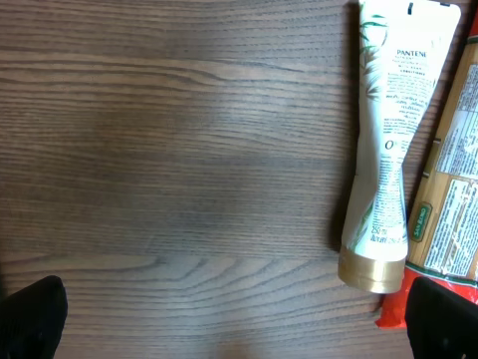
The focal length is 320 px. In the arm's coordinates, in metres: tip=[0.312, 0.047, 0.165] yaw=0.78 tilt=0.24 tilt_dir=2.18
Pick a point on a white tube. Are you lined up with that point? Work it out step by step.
White tube: pixel (407, 28)
Spot straight below the gripper: (221, 175)
Gap right in the picture ≈ 0.130 m
Gap up in the picture ≈ 0.111 m
Picture right, in the arm's axes = (cos(yaw), sin(yaw)) = (cos(0.78), sin(0.78)) = (0.711, 0.703)
Picture up, in the arm's axes = (-sin(yaw), cos(yaw)) = (-0.703, 0.711)
Move = gap right × picture right + gap up × picture up = 0.130 × (0.711, 0.703) + 0.111 × (-0.703, 0.711) = (0.014, 0.170) m
Goal = tip + move = (0.312, 0.047) + (0.014, 0.170) = (0.326, 0.217) m
Distance to move = √(0.014² + 0.170²) = 0.171 m
Lined up (within 0.02 m)? 0.171 ≥ 0.02, so no
